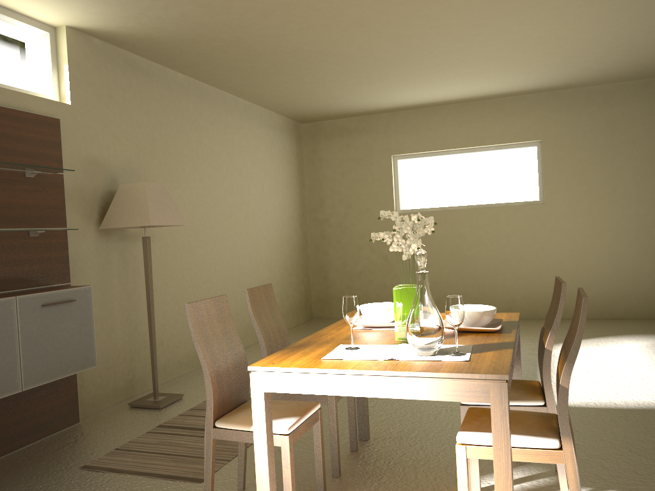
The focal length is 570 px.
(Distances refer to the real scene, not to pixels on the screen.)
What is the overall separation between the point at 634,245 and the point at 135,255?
5974mm

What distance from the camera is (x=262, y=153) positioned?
735cm

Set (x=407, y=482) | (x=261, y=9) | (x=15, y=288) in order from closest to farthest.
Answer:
1. (x=407, y=482)
2. (x=15, y=288)
3. (x=261, y=9)

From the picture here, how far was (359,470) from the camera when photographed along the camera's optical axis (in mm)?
3100

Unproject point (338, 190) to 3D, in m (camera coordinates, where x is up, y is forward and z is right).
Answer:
(0.82, 8.50, 0.16)

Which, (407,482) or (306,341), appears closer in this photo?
(306,341)

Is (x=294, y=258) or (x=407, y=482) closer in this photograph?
(x=407, y=482)

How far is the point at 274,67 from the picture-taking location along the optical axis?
18.6 feet

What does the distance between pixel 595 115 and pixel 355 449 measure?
583cm

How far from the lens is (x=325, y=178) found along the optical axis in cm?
856

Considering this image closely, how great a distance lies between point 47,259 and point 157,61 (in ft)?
7.39

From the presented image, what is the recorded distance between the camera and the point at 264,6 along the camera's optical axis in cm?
416

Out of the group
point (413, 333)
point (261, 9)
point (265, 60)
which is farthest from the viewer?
point (265, 60)

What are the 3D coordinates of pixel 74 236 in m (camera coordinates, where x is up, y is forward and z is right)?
(0.07, 4.30, -1.92)

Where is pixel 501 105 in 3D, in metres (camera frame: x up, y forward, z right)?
(1.88, 7.64, 2.34)

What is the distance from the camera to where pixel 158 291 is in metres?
5.22

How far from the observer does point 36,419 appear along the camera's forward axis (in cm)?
386

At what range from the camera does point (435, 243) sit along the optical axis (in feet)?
26.3

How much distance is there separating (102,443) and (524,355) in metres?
3.89

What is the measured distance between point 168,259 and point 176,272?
17 cm

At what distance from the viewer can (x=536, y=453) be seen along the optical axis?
2159 mm

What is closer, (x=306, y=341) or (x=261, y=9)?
(x=306, y=341)

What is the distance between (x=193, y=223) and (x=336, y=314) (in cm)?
341
